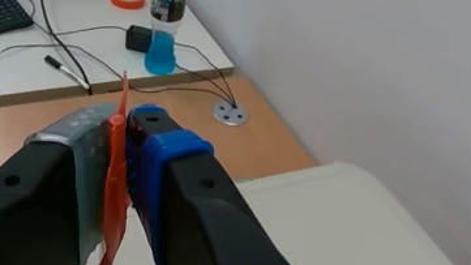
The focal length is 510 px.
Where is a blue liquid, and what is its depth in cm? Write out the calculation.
Position in the image: (159, 62)
Edges: (157, 73), (167, 33)
Size in pixels = √((167 - 157)² + (73 - 33)²) = 41 px
Actual size ≈ 9.4 cm
Depth = focal length × actual size / size in pixels = 510 × 9.4 / 41 = 116.9 cm
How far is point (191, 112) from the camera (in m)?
1.055
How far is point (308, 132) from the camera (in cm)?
100.2
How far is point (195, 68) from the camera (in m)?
1.161
